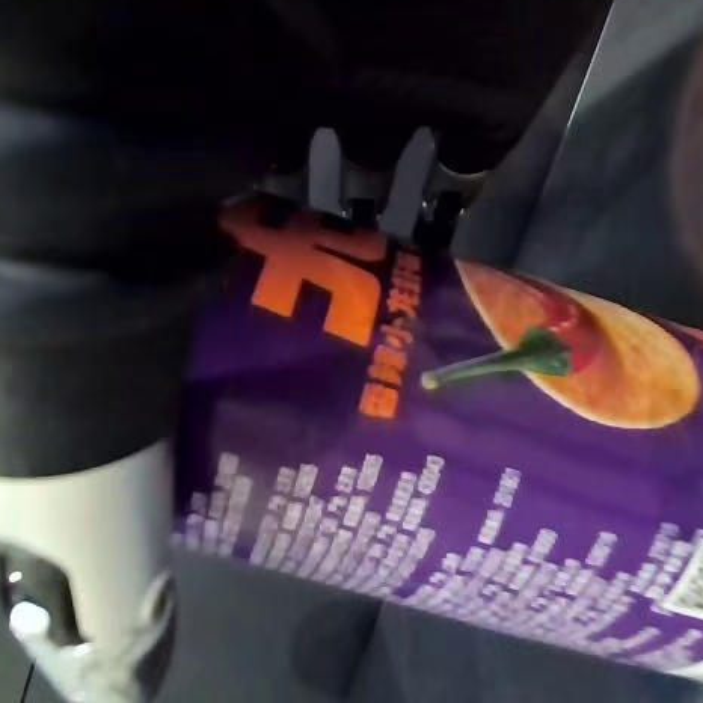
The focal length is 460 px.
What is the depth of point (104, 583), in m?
0.065
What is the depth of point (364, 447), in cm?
7.4
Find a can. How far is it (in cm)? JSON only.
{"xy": [488, 447], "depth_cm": 7.6}
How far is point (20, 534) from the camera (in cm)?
6.0
